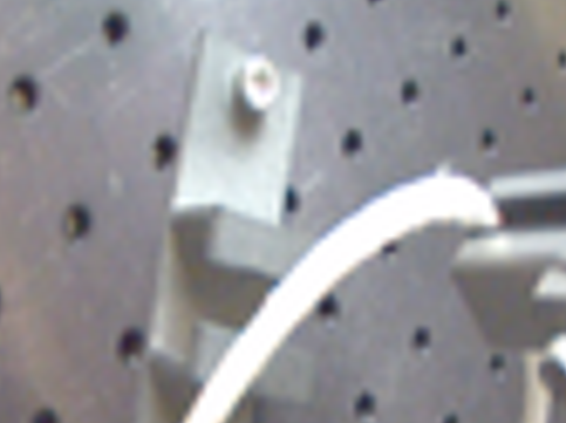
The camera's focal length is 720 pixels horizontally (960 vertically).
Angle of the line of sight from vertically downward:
32 degrees
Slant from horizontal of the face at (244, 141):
0 degrees
